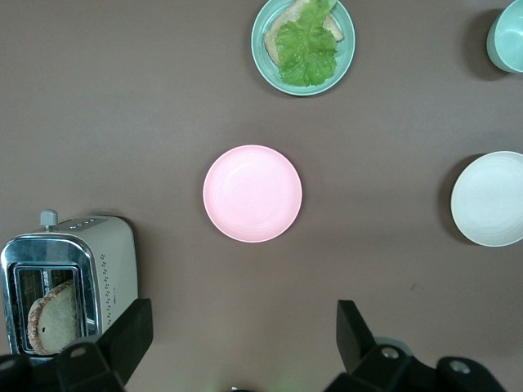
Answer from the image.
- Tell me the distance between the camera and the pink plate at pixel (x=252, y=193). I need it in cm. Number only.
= 65.6
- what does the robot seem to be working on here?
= making a sandwich
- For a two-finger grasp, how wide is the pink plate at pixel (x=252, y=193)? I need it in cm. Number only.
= 19.9
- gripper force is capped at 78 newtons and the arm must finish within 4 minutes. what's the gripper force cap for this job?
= 78 newtons
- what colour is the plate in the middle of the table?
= light pink
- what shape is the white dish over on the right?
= it's round.
